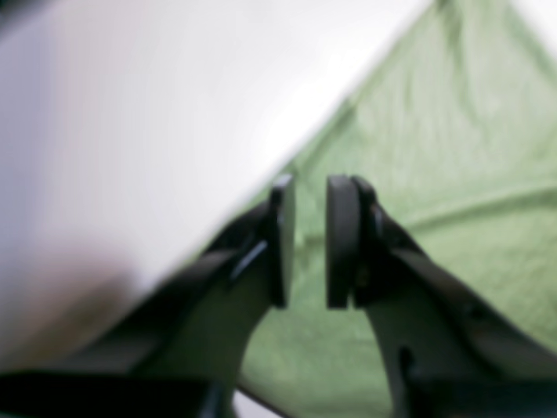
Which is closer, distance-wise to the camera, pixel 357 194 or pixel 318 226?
pixel 357 194

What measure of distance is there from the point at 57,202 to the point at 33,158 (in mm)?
28

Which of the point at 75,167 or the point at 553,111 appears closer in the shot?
the point at 75,167

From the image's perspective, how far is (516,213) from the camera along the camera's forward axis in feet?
0.957

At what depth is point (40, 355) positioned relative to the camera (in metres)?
0.187

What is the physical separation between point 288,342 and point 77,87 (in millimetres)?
211

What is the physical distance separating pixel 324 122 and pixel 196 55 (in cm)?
10.0

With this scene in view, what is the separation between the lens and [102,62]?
0.686 ft

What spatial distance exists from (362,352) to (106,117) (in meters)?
0.240

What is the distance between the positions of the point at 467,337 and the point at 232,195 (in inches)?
7.24

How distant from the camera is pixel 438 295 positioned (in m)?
0.062

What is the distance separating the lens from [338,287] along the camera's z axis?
0.100 meters

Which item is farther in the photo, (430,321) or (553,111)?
(553,111)

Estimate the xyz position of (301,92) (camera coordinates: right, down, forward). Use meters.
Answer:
(0.019, -0.089, 0.241)

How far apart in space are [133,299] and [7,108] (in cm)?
12.9

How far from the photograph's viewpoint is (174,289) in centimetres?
7.0

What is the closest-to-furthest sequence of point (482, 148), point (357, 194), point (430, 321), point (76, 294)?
point (430, 321)
point (357, 194)
point (76, 294)
point (482, 148)

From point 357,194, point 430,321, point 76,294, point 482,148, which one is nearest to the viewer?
point 430,321

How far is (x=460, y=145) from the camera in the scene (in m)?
0.279

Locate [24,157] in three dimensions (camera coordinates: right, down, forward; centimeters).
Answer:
(-14.2, -2.9, 19.4)

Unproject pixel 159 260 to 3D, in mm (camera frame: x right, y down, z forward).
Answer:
(-73, 33, 207)

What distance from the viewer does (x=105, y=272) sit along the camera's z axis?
7.82 inches

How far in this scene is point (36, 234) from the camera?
19.2cm
